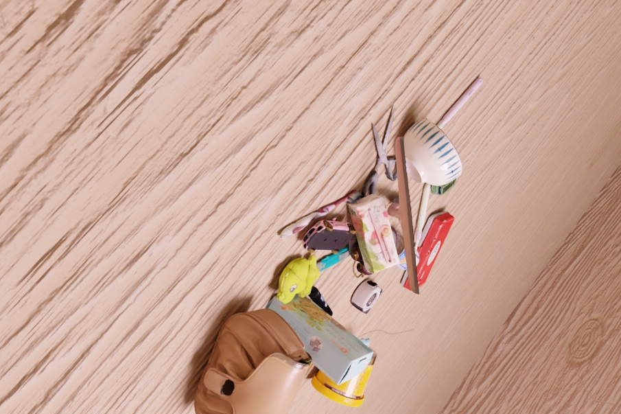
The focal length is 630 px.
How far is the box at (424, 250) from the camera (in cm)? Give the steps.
Edges: (445, 211), (409, 289)
Real size: about 19.8 cm
Apparent size = sqrt((445 - 409)^2 + (289 - 211)^2) = 86 px
Depth = focal length * real size / apparent size = 630 * 19.8 / 86 = 145.0 cm
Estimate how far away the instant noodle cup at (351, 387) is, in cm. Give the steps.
Edges: (311, 379), (369, 379)
Real size: about 12.2 cm
Apparent size = 369 - 311 = 58 px
Depth = focal length * real size / apparent size = 630 * 12.2 / 58 = 132.5 cm
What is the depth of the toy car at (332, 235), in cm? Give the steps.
Edges: (302, 237), (355, 237)
Real size: about 8.3 cm
Apparent size = 355 - 302 = 53 px
Depth = focal length * real size / apparent size = 630 * 8.3 / 53 = 98.7 cm
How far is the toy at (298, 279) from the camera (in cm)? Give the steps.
Edges: (314, 255), (281, 302)
Real size: about 9.2 cm
Apparent size = sqrt((314 - 281)^2 + (302 - 255)^2) = 57 px
Depth = focal length * real size / apparent size = 630 * 9.2 / 57 = 101.7 cm
